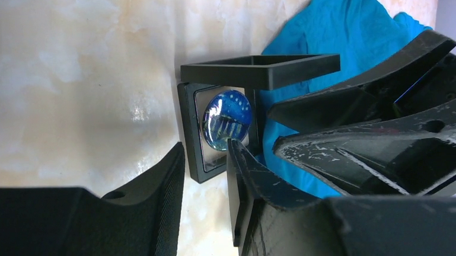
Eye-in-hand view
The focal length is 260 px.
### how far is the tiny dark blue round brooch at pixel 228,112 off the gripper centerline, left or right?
Right: 1.3 centimetres.

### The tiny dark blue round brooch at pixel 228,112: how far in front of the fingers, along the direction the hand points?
3.3 centimetres.

